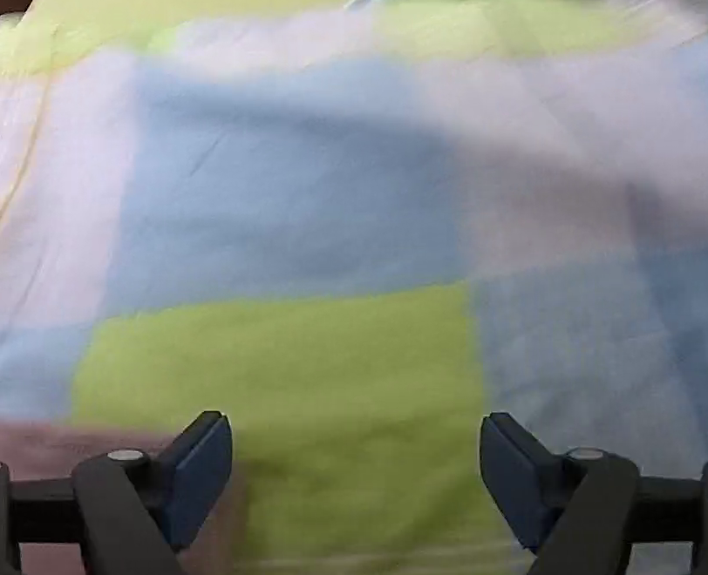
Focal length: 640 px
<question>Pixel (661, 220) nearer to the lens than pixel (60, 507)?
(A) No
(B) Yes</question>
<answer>(A)</answer>
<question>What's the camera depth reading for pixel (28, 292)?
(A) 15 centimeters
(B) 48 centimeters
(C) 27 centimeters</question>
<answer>(C)</answer>
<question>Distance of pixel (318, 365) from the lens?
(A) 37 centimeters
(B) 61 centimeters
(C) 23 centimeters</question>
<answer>(C)</answer>
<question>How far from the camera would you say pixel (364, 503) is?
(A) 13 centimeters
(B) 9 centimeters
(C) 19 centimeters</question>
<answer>(C)</answer>
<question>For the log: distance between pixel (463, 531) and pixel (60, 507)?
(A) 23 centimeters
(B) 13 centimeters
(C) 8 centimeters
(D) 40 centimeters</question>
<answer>(B)</answer>
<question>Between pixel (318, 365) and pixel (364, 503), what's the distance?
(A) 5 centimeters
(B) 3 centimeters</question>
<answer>(A)</answer>
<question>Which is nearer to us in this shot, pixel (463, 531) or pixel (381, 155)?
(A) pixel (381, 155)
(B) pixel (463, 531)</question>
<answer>(B)</answer>
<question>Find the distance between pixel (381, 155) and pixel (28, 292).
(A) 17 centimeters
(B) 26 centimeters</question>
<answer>(A)</answer>
